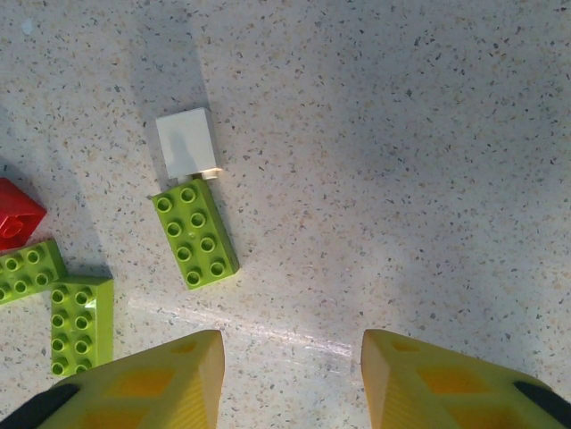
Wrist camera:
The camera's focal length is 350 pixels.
the green brick @ (199, 240) sideways correction - 2.2 inches to the left.
L/R of the lime brick @ (28, 270) w.r.t. gripper - Left.
TCP to the green brick @ (199, 240) along tool axis - 4.6 inches.
forward TCP travel left to the lime brick @ (28, 270) - 4.9 inches.
